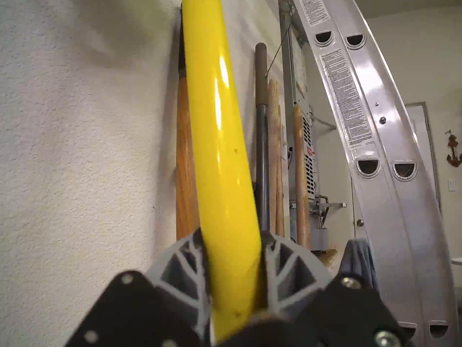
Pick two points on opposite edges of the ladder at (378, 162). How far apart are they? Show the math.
Physical size: about 13.3 cm
Endpoints: (350, 171), (418, 151)
Size in pixels = sqrt((418 - 350)^2 + (171 - 151)^2) = 71 px
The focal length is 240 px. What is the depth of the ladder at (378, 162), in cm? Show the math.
Depth = focal length * physical size / size in pixels = 240 * 13.3 / 71 = 45.0 cm
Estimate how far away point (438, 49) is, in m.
2.32
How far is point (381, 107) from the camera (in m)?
0.44
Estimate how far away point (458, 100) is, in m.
2.18
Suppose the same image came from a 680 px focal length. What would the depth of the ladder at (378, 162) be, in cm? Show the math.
Depth = focal length * physical size / size in pixels = 680 * 13.3 / 71 = 127.4 cm
